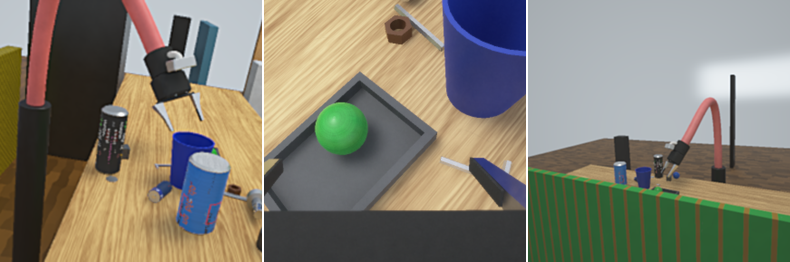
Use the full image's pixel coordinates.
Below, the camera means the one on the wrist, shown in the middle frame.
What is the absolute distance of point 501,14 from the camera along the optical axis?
19.5 cm

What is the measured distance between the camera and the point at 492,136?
21.6 centimetres

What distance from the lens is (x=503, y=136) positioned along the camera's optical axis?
0.216 meters

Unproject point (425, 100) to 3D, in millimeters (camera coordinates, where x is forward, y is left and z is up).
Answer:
(233, -28, 29)

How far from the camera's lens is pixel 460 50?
0.486ft

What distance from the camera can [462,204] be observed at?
0.650ft

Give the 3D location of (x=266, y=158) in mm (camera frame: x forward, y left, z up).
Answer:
(205, 110, -23)

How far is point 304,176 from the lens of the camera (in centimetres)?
21.1

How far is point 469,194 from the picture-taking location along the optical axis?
7.89 inches

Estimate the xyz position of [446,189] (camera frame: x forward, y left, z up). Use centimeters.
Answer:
(20.3, -4.0, -4.5)

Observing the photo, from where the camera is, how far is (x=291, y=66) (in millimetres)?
261

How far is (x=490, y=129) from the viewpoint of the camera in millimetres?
219
